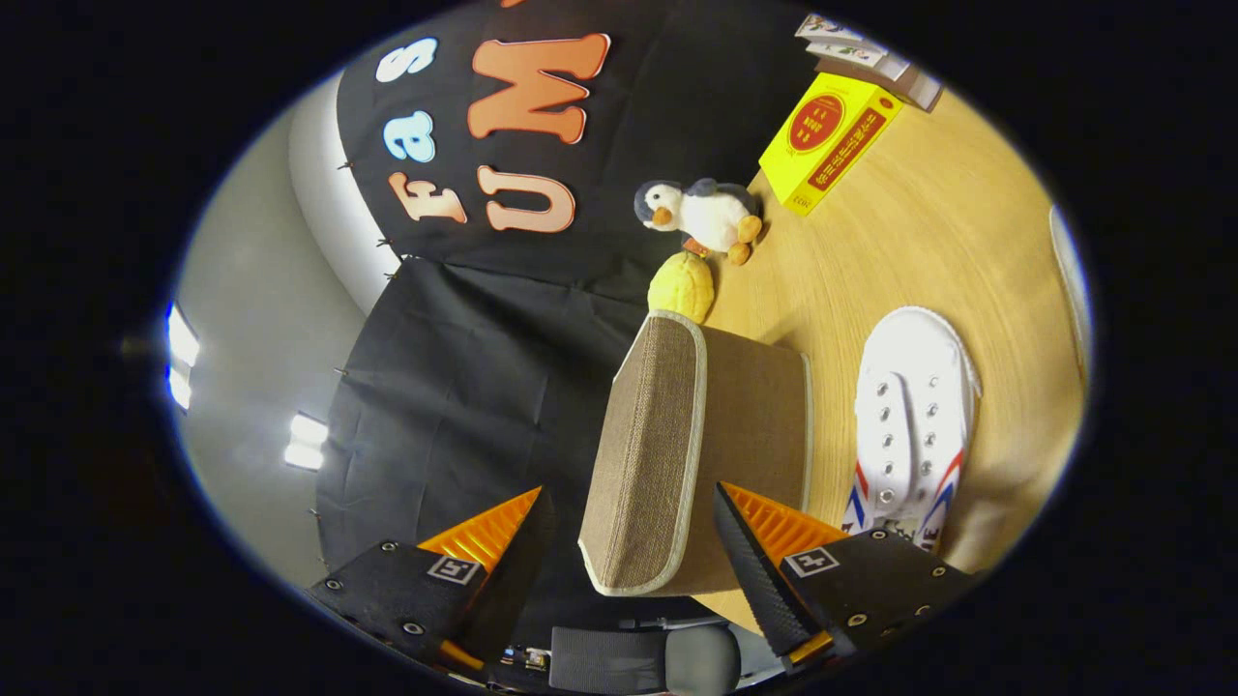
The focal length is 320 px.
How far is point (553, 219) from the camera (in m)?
0.88
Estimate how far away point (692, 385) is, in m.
0.24
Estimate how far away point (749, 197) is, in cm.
44.3
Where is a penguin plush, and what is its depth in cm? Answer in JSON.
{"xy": [698, 215], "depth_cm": 46.3}
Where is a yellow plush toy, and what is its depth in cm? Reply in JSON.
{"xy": [682, 287], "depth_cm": 57.4}
